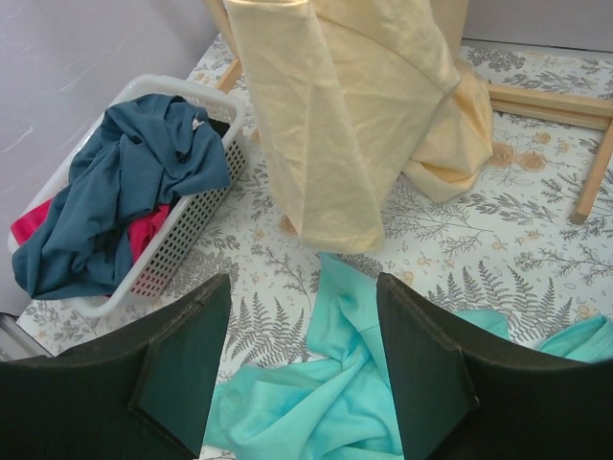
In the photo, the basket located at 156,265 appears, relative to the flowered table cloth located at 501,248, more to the left.
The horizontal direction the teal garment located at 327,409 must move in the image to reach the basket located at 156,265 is left.
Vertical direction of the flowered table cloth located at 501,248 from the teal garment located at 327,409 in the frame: up
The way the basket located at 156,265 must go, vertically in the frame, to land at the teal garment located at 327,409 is down.
